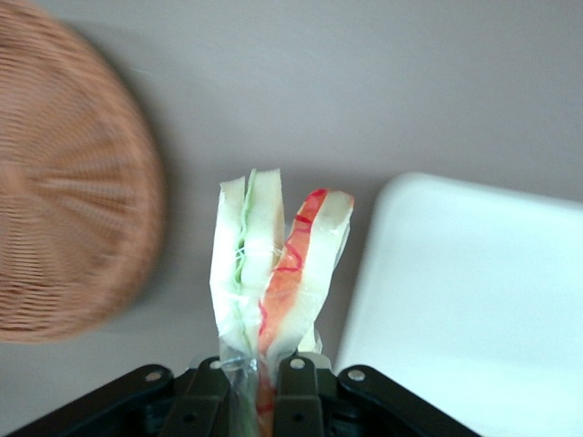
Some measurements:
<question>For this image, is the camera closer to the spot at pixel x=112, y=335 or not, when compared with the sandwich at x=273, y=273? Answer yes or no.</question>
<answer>no</answer>
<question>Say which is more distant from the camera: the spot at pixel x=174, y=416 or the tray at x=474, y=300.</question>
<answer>the tray at x=474, y=300</answer>
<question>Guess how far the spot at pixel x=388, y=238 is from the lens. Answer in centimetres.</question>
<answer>around 32.3 centimetres</answer>
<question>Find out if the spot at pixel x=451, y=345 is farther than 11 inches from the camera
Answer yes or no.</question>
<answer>yes</answer>
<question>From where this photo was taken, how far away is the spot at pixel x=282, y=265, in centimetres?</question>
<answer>around 13.3 centimetres</answer>
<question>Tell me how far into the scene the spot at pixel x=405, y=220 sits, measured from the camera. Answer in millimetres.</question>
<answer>around 318 millimetres</answer>
